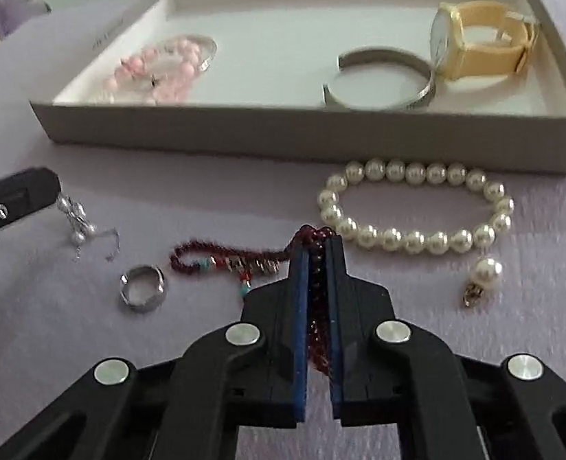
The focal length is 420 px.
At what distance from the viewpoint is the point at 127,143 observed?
0.237 m

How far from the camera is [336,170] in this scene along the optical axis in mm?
200

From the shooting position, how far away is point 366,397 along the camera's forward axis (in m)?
0.072

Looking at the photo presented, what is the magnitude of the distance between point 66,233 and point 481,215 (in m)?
0.206

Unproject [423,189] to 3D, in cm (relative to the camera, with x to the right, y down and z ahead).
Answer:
(6.3, -1.7, 18.2)

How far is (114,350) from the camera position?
16.3 centimetres

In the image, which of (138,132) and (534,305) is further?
(138,132)

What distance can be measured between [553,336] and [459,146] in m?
0.091

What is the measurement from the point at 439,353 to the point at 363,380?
15 millimetres

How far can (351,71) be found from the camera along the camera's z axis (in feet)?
0.806

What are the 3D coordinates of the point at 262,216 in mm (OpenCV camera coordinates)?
(-9, -6, 193)

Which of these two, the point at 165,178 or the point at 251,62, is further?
the point at 251,62

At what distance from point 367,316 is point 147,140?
0.181 m

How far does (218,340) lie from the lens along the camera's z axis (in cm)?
8.3

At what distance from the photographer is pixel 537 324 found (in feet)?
0.437

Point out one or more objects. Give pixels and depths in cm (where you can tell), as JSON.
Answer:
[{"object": "white pearl bracelet", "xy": [390, 169]}, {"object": "gold watch", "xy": [483, 38]}, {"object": "loose pearl drop", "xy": [483, 277], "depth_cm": 14.2}, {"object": "dark red bead string", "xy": [213, 264]}, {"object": "silver ring", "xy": [143, 288]}, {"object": "silver cuff", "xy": [379, 82], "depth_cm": 23.3}]

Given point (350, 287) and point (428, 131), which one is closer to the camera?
point (350, 287)

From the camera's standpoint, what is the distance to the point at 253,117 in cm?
19.0
